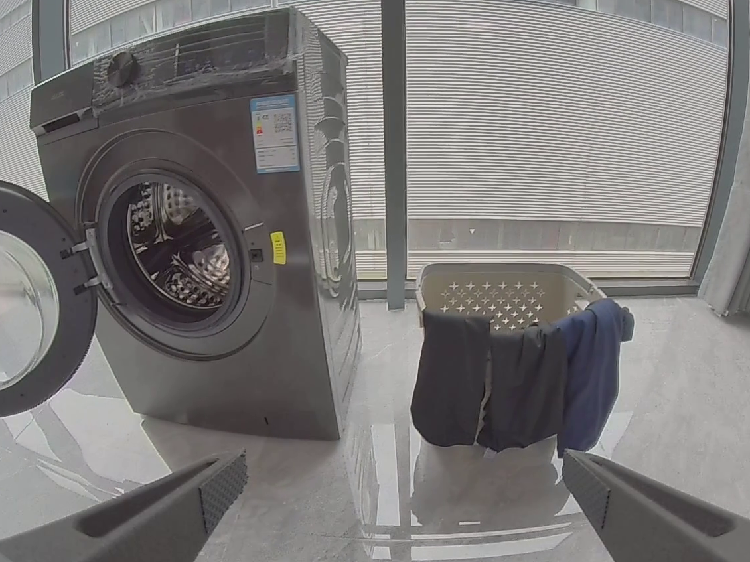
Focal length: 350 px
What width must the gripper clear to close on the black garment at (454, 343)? ~11.9 cm.
